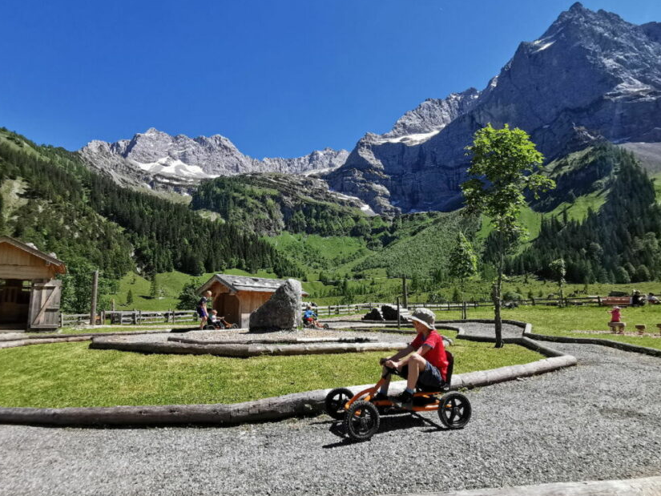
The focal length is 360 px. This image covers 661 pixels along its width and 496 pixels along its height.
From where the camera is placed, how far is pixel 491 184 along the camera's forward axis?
19.2m

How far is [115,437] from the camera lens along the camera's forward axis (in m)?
6.35

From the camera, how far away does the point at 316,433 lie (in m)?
6.48

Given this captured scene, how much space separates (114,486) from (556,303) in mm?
61190

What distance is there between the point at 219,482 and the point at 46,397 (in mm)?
6713

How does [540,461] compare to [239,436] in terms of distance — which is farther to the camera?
[239,436]

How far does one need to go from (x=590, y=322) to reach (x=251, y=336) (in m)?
27.0

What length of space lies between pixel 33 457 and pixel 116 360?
735 cm

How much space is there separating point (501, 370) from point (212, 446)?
8185 mm

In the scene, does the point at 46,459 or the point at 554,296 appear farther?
the point at 554,296

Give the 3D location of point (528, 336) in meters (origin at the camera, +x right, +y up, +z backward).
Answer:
(10.90, -4.99, -20.70)

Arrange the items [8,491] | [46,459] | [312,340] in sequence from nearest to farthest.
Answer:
[8,491]
[46,459]
[312,340]

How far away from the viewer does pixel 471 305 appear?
60.4 m

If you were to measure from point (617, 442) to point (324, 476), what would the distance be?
16.0ft

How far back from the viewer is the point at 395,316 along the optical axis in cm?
3667

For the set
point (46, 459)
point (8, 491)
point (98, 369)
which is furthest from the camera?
point (98, 369)

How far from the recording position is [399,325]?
102 feet

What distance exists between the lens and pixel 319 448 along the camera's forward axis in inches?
228

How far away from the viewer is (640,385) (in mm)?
9837

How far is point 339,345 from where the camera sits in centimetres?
1345

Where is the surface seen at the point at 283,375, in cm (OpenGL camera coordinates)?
(-135, -359, -993)

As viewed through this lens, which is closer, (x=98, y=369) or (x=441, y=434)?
(x=441, y=434)

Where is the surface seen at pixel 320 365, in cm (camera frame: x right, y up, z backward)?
(-33, -370, -1113)
